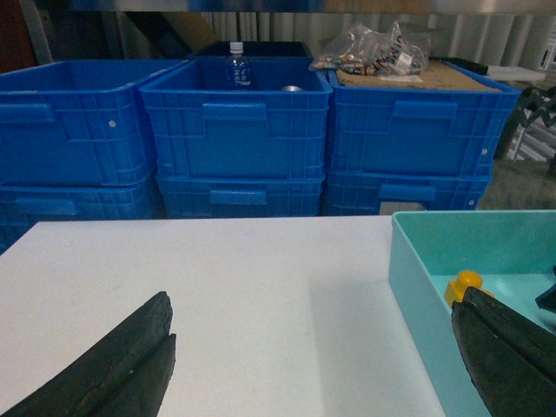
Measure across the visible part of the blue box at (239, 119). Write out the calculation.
True size ~ 29.3 cm
Edge pixels: (151, 119), (326, 119)
Size in pixels = 326 - 151 = 175 px
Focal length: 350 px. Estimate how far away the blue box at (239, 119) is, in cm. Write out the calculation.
Distance from the camera = focal length * true size / size in pixels = 350 * 29.3 / 175 = 58.6 cm
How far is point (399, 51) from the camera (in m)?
0.78
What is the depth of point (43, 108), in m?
0.53
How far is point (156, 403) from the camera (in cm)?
9.1
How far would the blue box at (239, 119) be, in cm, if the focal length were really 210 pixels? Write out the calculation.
Distance from the camera = focal length * true size / size in pixels = 210 * 29.3 / 175 = 35.2 cm
